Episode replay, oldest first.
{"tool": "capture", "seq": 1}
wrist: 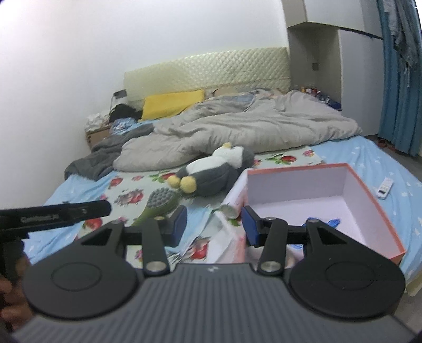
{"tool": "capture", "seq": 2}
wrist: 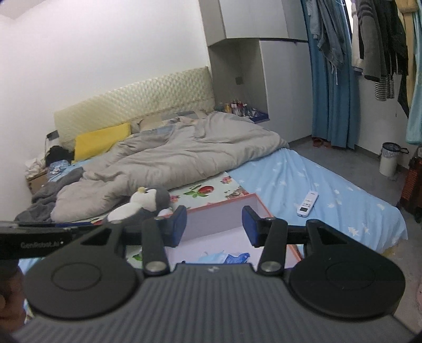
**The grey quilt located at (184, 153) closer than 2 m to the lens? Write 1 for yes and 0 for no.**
1

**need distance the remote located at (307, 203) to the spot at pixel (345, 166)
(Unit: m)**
Around 1.50 m.

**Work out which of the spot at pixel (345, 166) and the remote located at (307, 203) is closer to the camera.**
The remote located at (307, 203).

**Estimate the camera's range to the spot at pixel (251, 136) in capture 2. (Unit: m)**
Around 1.13 m.

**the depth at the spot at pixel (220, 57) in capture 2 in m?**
Around 2.00 m.

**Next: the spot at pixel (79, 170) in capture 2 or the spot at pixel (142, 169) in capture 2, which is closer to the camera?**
The spot at pixel (142, 169) in capture 2.

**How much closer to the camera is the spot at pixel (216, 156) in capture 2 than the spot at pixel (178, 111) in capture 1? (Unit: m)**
0.78 m.

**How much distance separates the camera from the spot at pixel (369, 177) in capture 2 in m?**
Around 1.46 m.

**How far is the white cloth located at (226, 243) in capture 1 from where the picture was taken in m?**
Around 0.43 m.

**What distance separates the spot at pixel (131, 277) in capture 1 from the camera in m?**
Around 0.05 m.

